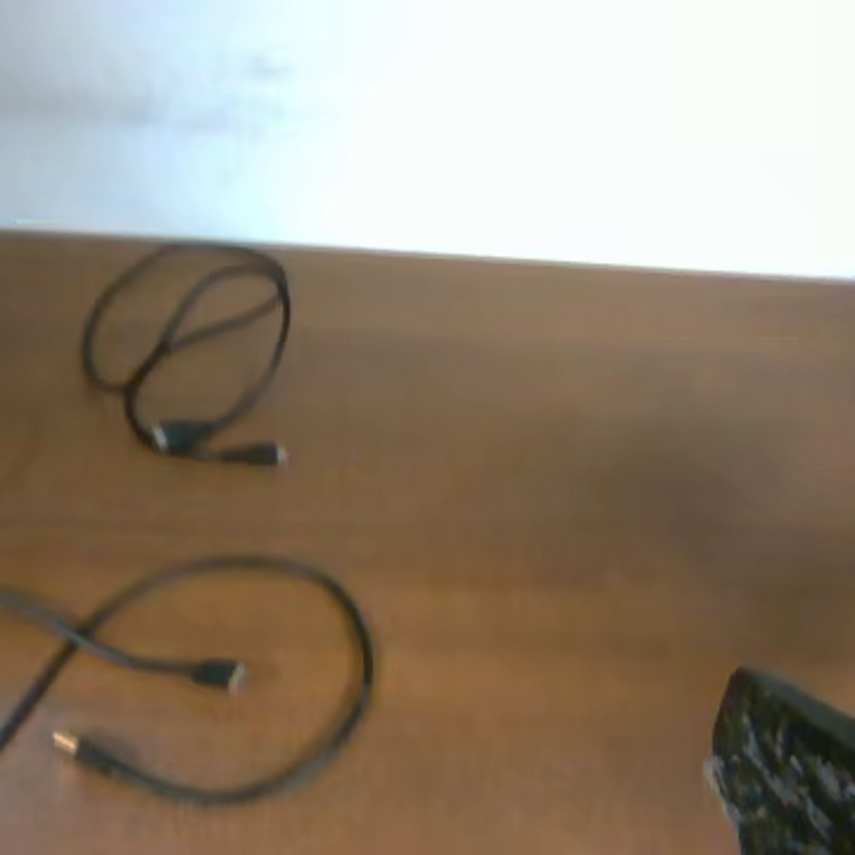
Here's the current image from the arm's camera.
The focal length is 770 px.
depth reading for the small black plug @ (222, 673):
41.6 cm
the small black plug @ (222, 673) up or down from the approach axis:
down
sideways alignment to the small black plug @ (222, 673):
left: 7.6 cm
